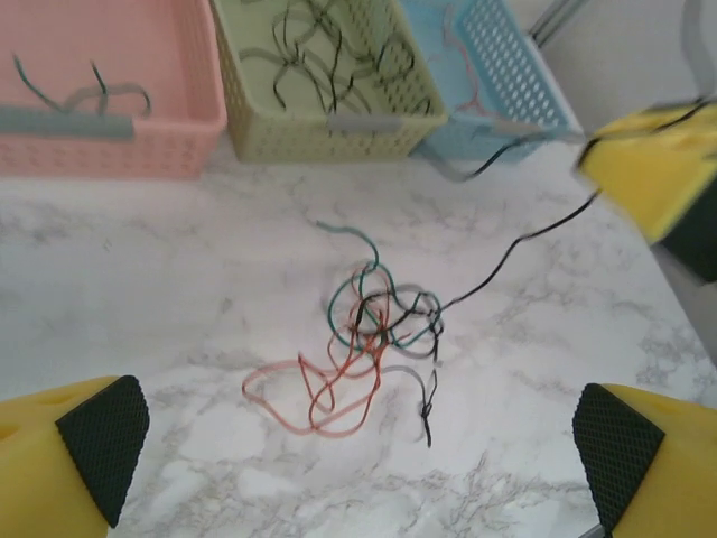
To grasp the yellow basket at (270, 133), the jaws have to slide left.
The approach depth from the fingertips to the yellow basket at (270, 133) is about 31.5 centimeters.
